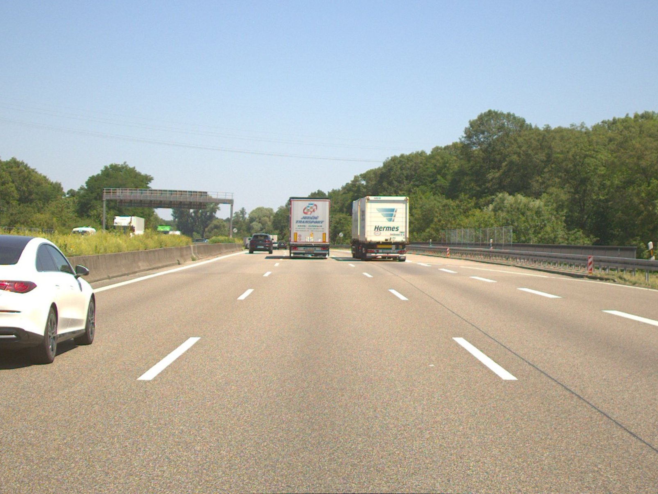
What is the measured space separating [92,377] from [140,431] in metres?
4.21

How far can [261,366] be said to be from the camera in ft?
53.0

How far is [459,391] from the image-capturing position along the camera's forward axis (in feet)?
45.0

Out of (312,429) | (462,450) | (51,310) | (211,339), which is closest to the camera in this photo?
(462,450)

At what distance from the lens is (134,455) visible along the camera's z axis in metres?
9.66

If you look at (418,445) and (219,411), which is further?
(219,411)

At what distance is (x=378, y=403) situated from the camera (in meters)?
12.7

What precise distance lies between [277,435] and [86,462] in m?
1.75

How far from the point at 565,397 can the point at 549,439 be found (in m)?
2.83

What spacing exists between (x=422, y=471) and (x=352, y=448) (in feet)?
3.46

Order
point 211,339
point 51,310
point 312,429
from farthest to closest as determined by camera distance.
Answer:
point 211,339 → point 51,310 → point 312,429

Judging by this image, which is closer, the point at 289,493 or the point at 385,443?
the point at 289,493

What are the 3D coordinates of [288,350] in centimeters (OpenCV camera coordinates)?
(-53, 134, 1828)

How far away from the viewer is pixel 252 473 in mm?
9021

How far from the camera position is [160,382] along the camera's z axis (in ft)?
47.5

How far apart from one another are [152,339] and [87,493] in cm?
1191

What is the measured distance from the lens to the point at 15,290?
551 inches

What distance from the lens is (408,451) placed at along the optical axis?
993 cm

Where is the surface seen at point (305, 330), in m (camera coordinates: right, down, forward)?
(-0.36, 1.30, 22.09)

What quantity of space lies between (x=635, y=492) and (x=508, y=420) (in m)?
3.22

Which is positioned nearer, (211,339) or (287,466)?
(287,466)

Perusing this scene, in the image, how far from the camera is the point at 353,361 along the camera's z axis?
662 inches

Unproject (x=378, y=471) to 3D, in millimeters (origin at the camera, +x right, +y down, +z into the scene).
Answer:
(315, 1431, 9039)
